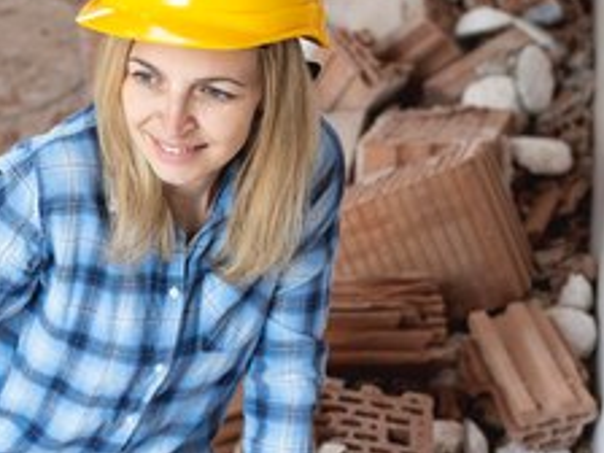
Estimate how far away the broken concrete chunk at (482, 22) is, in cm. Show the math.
Edges: (454, 31), (511, 18)
Actual size ≈ 21.4 cm
Size in pixels = √((511 − 454)² + (31 − 18)²) = 58 px
Focal length ≈ 1420 px
Depth = focal length × actual size / size in pixels = 1420 × 21.4 / 58 = 523.9 cm
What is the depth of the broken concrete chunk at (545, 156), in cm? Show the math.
Edges: (510, 155), (573, 159)
Actual size ≈ 19.2 cm
Size in pixels = √((573 − 510)² + (159 − 155)²) = 63 px
Depth = focal length × actual size / size in pixels = 1420 × 19.2 / 63 = 432.8 cm
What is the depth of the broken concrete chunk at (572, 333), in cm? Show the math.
Edges: (555, 306), (587, 359)
Actual size ≈ 15.9 cm
Size in pixels = √((587 − 555)² + (359 − 306)²) = 62 px
Depth = focal length × actual size / size in pixels = 1420 × 15.9 / 62 = 364.2 cm
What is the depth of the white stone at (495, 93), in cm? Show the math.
Edges: (461, 97), (520, 104)
Actual size ≈ 19.5 cm
Size in pixels = √((520 − 461)² + (104 − 97)²) = 59 px
Depth = focal length × actual size / size in pixels = 1420 × 19.5 / 59 = 469.3 cm
